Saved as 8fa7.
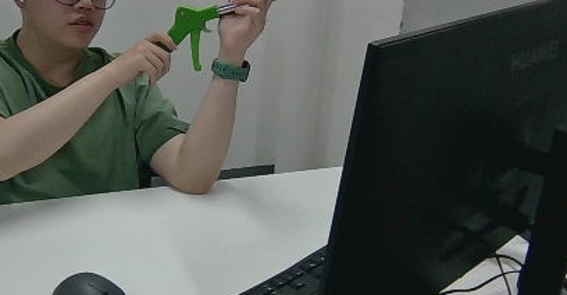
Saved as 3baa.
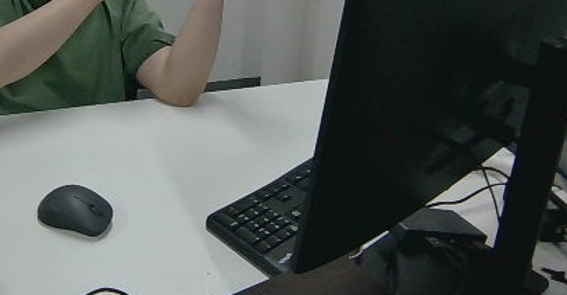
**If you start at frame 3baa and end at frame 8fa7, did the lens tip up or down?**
up

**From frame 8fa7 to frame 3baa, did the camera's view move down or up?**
down

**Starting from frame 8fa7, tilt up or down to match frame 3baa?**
down

